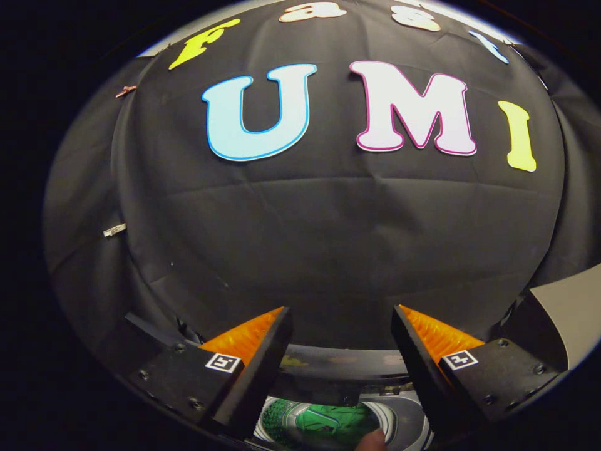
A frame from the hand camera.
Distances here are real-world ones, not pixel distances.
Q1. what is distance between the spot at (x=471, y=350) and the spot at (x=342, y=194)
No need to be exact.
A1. roughly 47 cm

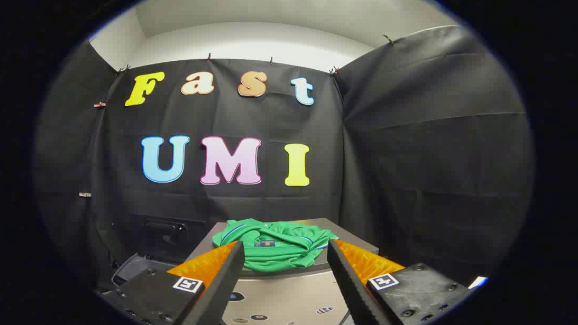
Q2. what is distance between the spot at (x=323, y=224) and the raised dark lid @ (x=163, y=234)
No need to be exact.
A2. roughly 58 cm

